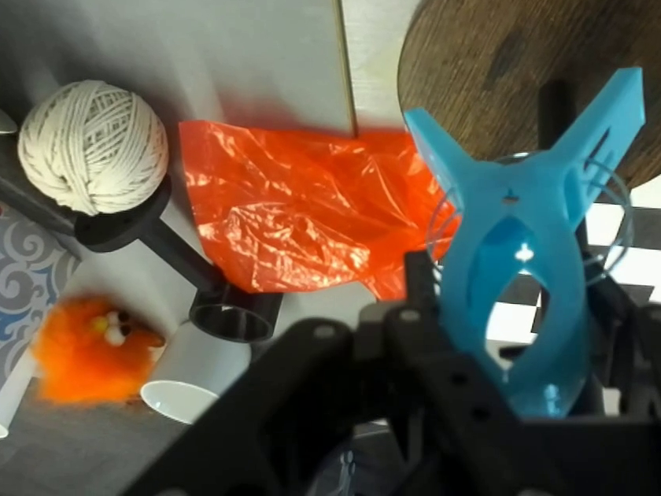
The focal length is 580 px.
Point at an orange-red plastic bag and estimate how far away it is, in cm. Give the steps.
Location: (314, 203)
Edge pixels: (192, 205), (431, 217)
Apparent size = sqrt((431 - 192)^2 + (217 - 205)^2) = 239 px
Actual size ≈ 15.8 cm
Depth = focal length * actual size / apparent size = 580 * 15.8 / 239 = 38.3 cm
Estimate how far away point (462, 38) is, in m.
0.291
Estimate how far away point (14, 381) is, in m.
0.626
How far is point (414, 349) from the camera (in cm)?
11.3
